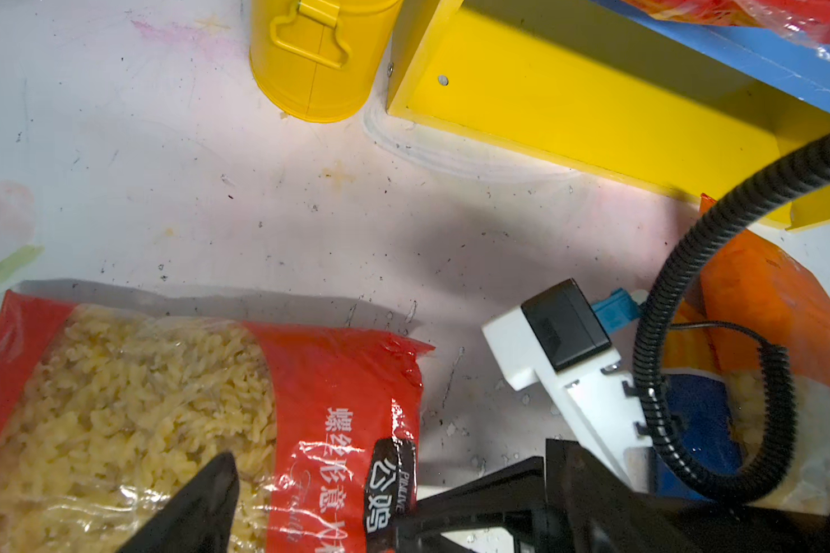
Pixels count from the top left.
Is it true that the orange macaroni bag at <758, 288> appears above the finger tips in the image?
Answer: yes
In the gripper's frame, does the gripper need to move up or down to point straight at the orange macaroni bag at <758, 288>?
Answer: down
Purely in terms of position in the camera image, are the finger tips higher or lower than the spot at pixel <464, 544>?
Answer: higher
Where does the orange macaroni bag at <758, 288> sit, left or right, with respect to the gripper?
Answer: right
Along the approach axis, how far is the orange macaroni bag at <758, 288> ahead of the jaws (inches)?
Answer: approximately 7.8 inches
